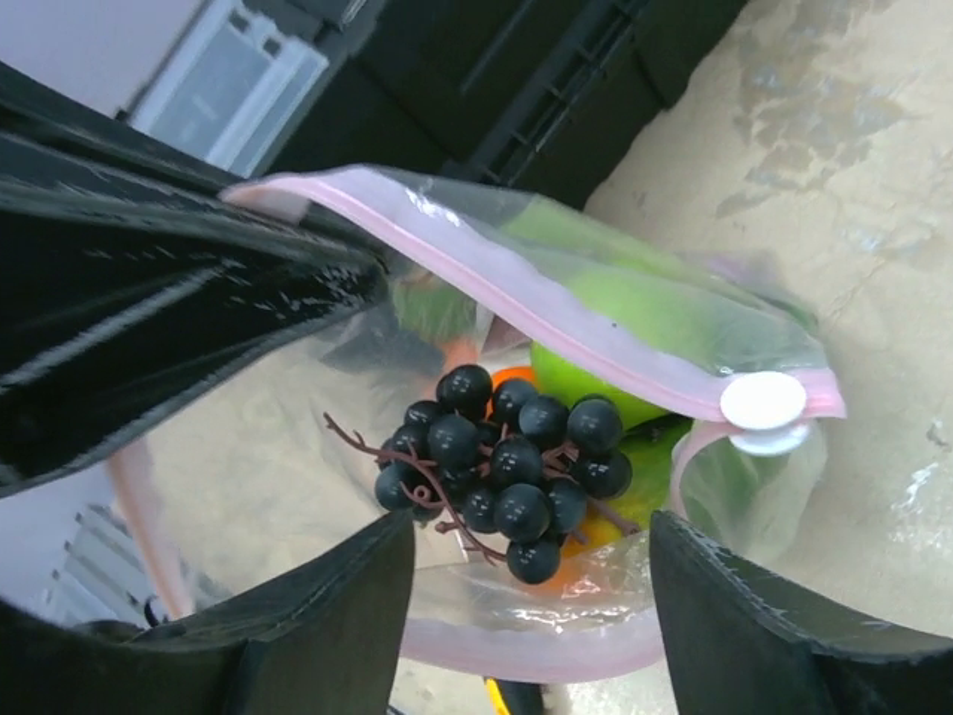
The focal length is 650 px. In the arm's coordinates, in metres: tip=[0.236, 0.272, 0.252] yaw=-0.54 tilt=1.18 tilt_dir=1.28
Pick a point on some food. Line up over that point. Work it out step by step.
Food: pixel (518, 465)
Where the gripper would land: (760, 577)
Error right in the image ≈ -0.030 m
Error up in the image ≈ 0.026 m
Image right, in the arm's axes = (cos(yaw), sin(yaw)) = (cos(-0.54), sin(-0.54)) = (0.858, -0.514)
Image up, in the arm's axes = (-sin(yaw), cos(yaw)) = (0.514, 0.858)
Move = error right * image right + error up * image up = -0.030 * (0.858, -0.514) + 0.026 * (0.514, 0.858) = (-0.012, 0.038) m
Goal = tip + move = (0.236, 0.272) + (-0.012, 0.038) = (0.224, 0.310) m
Distance to move = sqrt((-0.012)^2 + 0.038^2) = 0.040 m
Lined up before the move (within 0.02 m)? 0.040 >= 0.02, so no
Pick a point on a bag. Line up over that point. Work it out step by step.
Bag: pixel (536, 294)
Where the gripper would land: (760, 577)
Error right in the image ≈ 0.017 m, ignoring height (the point only appears left of the landing spot because of the viewpoint)
Error up in the image ≈ 0.043 m
Image right, in the arm's axes = (cos(yaw), sin(yaw)) = (cos(-0.54), sin(-0.54)) = (0.858, -0.514)
Image up, in the arm's axes = (-sin(yaw), cos(yaw)) = (0.514, 0.858)
Move = error right * image right + error up * image up = 0.017 * (0.858, -0.514) + 0.043 * (0.514, 0.858) = (0.037, 0.028) m
Goal = tip + move = (0.236, 0.272) + (0.037, 0.028) = (0.273, 0.300) m
Distance to move = sqrt(0.037^2 + 0.028^2) = 0.046 m
Lined up before the move (within 0.02 m)? 0.046 >= 0.02, so no
